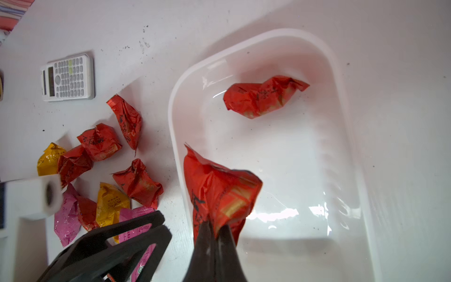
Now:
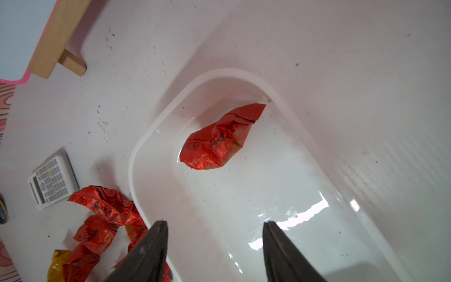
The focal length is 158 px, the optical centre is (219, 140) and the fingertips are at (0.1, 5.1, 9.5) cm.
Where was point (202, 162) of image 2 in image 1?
[243, 106]
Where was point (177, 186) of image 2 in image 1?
[198, 126]
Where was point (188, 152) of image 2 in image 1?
[235, 93]
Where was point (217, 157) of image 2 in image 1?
[258, 107]
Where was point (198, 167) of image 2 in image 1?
[237, 109]
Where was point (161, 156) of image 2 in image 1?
[196, 93]
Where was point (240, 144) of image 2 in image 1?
[282, 103]
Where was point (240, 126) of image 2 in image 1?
[293, 86]
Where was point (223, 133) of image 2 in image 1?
[274, 87]
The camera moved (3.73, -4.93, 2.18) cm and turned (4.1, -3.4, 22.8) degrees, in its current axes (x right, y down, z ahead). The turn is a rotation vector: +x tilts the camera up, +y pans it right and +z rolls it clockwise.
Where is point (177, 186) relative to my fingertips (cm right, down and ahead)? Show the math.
In image 1: (198, 126)
Lens distortion: small, but non-square pixels can throw off triangulation
Depth by eye ≈ 21.7 cm
Right of the camera ≈ -5.7 cm
Down from the camera ≈ 5.8 cm
Offset = (right, down, depth) - fingertips = (-5.7, 5.8, 21.7) - (0.1, 5.1, 9.5) = (-5.8, 0.7, 12.2) cm
Between the fingers? no
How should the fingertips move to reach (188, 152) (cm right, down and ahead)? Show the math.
In image 1: (235, 93)
Lens distortion: small, but non-square pixels can throw off triangulation
Depth by eye ≈ 15.1 cm
Right of the camera ≈ -2.9 cm
Down from the camera ≈ 1.0 cm
Offset = (right, down, depth) - fingertips = (-2.9, 1.0, 15.1) - (0.1, 5.1, 9.5) = (-3.0, -4.1, 5.6) cm
Between the fingers? no
